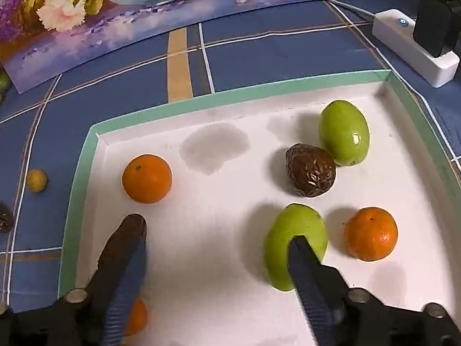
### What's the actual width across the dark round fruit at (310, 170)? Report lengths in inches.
About 1.3in.

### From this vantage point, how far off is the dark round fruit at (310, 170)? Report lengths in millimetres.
Roughly 177mm.

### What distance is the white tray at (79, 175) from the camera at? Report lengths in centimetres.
I'd estimate 22.2cm.

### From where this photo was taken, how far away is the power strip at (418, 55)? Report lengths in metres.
0.227m from the camera.

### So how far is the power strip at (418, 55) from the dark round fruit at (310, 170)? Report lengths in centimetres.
Approximately 20.5cm.

